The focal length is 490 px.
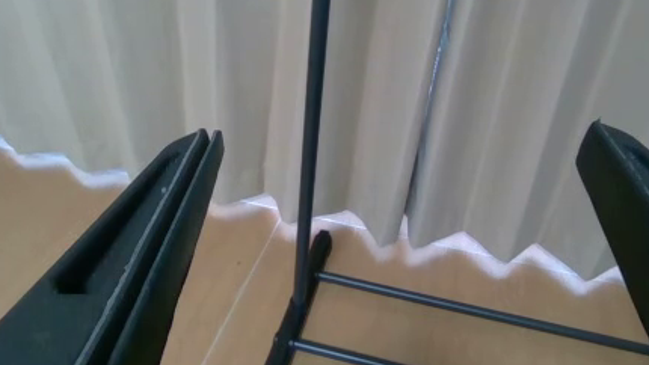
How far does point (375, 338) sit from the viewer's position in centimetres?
95.4

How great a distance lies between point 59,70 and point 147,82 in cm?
19.6

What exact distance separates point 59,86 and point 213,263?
0.512 meters

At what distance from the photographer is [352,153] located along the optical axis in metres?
1.057

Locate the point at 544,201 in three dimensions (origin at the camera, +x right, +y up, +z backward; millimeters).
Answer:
(448, -38, -972)

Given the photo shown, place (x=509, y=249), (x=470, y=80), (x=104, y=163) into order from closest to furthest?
(x=470, y=80) < (x=509, y=249) < (x=104, y=163)

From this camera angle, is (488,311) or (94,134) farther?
(94,134)

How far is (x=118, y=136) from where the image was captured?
1175mm

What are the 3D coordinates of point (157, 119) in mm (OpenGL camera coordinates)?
(-360, 139, -1116)

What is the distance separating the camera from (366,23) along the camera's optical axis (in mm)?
878

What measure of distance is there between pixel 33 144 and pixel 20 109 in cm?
10.1

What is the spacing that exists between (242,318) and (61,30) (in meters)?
0.680

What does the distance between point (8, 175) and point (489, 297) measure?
1172 millimetres

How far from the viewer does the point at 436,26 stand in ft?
2.603

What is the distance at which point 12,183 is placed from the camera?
125.0cm

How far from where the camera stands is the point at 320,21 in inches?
23.93

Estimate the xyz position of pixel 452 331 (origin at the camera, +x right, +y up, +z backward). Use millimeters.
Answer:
(255, -293, -968)

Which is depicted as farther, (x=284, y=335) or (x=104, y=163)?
(x=104, y=163)

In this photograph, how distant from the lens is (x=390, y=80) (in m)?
0.906

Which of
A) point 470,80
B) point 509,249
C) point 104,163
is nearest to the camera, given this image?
point 470,80

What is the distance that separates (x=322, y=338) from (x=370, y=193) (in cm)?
31.5

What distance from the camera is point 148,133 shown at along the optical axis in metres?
1.132
